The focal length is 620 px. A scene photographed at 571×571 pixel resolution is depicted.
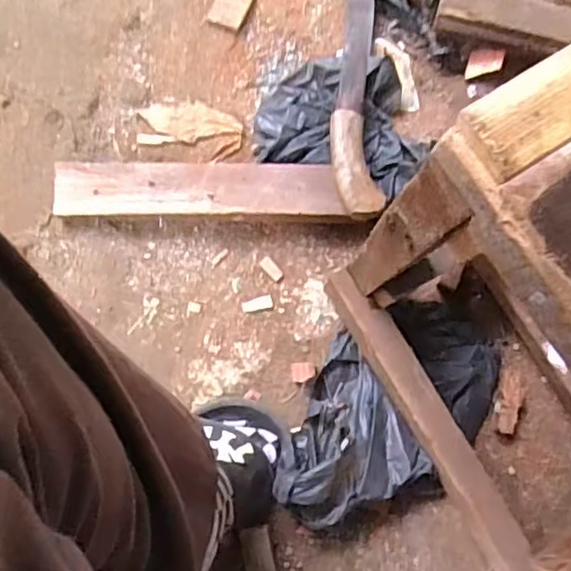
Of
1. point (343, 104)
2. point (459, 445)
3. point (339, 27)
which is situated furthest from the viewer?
point (339, 27)

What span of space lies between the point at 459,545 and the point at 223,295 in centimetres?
35.5

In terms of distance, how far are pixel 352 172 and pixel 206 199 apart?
0.154 meters

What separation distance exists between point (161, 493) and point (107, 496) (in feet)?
0.291

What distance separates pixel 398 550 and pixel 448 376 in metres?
0.185

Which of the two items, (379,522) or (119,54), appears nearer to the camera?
(379,522)

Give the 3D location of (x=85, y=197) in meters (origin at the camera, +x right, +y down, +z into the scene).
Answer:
(-0.214, -0.095, 0.663)

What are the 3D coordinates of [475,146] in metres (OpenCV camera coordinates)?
(0.084, -0.062, 0.271)

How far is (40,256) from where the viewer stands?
2.208 ft

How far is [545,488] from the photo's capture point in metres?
0.647

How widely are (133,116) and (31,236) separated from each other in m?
0.178

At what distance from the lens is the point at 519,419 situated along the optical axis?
0.648 metres

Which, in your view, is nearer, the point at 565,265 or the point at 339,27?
the point at 565,265

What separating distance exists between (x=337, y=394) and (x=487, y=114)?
42.5cm

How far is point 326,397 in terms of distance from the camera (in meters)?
0.645

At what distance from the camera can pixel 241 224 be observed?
68.4cm

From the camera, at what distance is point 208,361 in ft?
2.155

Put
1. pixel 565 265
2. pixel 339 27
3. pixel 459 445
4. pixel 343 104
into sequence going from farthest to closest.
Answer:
pixel 339 27
pixel 343 104
pixel 459 445
pixel 565 265

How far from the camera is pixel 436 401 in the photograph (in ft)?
1.945

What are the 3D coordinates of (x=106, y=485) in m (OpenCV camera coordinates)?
(-0.069, 0.077, 0.242)

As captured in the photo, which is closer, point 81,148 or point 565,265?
point 565,265

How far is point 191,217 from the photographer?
0.680 m

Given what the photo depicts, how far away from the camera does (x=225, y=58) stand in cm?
72.5
